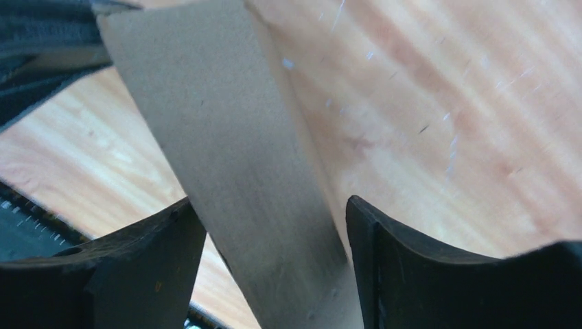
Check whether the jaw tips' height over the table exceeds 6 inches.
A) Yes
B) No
B
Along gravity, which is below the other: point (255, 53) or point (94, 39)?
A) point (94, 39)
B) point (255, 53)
B
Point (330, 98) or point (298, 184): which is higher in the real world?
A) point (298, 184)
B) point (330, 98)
A
